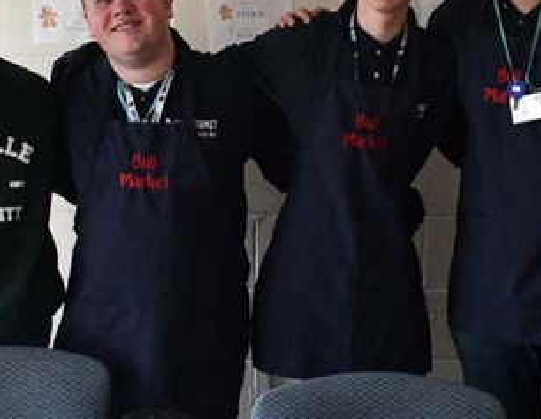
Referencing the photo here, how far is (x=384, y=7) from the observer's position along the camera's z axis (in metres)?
2.13

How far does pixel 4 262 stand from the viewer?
7.02 ft

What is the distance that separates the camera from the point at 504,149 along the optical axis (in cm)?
220

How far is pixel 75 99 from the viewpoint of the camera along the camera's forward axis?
7.19ft

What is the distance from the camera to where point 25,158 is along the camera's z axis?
214cm

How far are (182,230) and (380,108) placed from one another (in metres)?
0.49

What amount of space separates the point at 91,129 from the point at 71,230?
0.54 metres

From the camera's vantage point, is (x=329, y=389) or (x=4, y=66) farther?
(x=4, y=66)

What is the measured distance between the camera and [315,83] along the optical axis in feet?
7.26

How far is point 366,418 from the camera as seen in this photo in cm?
180

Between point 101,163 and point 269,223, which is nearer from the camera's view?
point 101,163

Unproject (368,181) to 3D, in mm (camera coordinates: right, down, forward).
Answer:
(209, -60, 2180)

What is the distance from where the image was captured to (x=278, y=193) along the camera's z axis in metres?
2.61

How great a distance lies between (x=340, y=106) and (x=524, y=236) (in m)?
0.48

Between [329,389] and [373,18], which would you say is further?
[373,18]

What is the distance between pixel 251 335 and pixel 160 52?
67 cm

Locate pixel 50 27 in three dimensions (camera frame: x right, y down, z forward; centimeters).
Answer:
(-54, -45, 253)

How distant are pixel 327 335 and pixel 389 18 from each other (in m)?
0.69

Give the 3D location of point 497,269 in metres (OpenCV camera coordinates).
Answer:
(0.50, 0.13, 2.23)

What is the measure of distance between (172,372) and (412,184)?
834 mm

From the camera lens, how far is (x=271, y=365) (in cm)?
226

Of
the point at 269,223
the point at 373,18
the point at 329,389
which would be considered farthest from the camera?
the point at 269,223

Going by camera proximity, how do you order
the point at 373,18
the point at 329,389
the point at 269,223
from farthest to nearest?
the point at 269,223
the point at 373,18
the point at 329,389
